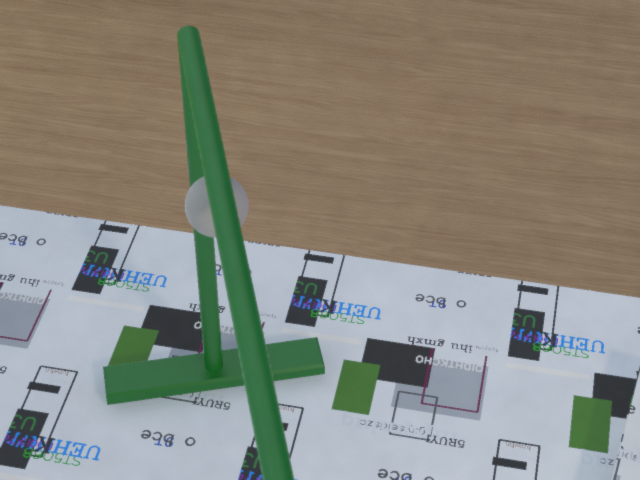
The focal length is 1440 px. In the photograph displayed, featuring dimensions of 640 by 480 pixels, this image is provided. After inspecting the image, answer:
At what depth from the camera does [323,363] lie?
3.466ft

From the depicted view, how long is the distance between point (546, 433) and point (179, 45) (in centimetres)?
39.7

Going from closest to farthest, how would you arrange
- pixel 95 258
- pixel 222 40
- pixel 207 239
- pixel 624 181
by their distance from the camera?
pixel 207 239 < pixel 95 258 < pixel 624 181 < pixel 222 40

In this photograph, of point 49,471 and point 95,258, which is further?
point 95,258

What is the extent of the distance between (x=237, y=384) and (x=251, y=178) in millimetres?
1222

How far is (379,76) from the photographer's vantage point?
8.002 feet

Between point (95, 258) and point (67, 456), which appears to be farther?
point (95, 258)

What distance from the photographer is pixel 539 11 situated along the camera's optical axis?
8.442 feet

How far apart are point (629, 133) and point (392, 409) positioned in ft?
4.599

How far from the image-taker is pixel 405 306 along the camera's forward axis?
1.111 m

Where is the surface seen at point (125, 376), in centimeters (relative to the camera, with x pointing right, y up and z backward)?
(-14.1, -9.9, -104.5)

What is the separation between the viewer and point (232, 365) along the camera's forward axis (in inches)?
41.45

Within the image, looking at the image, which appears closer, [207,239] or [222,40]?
[207,239]

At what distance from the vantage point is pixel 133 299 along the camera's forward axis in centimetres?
111.6

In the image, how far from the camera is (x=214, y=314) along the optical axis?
1.007 metres

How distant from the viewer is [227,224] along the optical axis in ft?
2.364

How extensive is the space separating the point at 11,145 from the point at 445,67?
73.9 centimetres

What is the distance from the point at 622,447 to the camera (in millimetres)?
983

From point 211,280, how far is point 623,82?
158.8 cm

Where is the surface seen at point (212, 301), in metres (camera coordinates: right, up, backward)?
(-0.075, -0.043, -0.997)

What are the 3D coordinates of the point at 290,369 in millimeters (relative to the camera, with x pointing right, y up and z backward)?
(-22, -95, -1051)

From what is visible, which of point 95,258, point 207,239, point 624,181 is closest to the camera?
point 207,239

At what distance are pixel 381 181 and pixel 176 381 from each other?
1240 millimetres
